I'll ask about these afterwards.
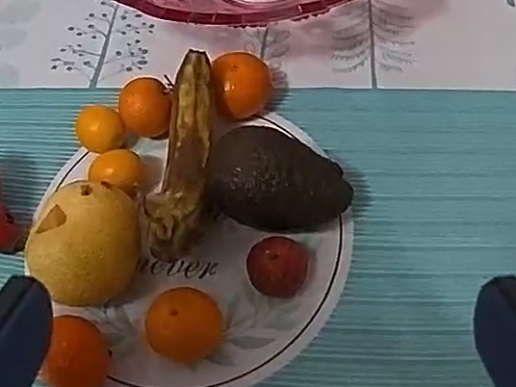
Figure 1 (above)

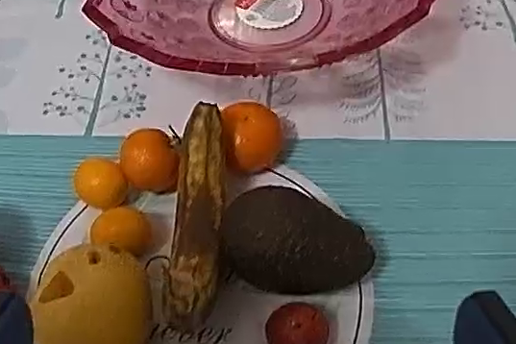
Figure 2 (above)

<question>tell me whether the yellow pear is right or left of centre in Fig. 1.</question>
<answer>left</answer>
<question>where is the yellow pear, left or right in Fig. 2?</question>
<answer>left</answer>
